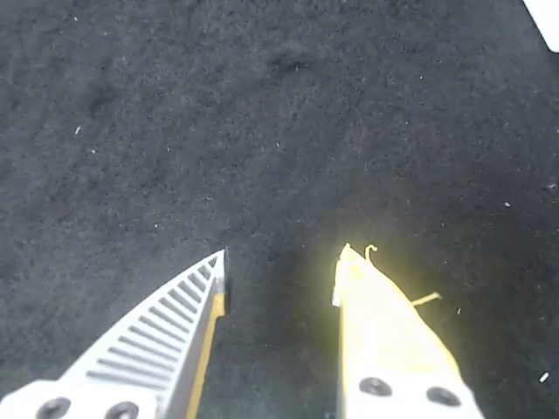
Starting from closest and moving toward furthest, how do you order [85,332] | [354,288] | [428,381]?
[428,381] < [354,288] < [85,332]

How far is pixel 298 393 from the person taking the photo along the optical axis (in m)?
0.149

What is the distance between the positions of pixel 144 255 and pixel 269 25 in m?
0.106

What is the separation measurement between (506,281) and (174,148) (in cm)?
14.0

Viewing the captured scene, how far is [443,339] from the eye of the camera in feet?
0.501

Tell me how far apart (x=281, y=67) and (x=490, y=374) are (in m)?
0.145

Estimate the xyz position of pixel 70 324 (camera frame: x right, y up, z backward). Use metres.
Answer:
(-0.075, -0.045, -0.150)

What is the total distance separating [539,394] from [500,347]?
23 mm

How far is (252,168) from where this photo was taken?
158 mm

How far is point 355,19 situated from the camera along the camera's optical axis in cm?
16.6

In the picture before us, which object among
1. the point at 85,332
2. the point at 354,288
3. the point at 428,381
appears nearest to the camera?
the point at 428,381

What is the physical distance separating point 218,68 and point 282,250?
0.257ft

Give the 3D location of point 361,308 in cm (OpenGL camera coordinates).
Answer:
(2.3, -2.6, -9.9)

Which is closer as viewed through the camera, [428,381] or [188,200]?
[428,381]

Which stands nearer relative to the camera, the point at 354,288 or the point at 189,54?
the point at 354,288

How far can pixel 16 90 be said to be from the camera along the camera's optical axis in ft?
0.525

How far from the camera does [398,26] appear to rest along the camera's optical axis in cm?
16.6

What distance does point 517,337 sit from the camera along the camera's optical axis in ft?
0.503

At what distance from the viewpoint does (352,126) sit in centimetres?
16.1

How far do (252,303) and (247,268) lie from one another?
1.3 centimetres

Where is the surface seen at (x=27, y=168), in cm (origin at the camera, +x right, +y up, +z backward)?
(-9.5, 1.4, -15.7)

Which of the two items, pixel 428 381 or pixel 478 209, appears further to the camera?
pixel 478 209

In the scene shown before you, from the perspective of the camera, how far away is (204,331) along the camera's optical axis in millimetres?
99
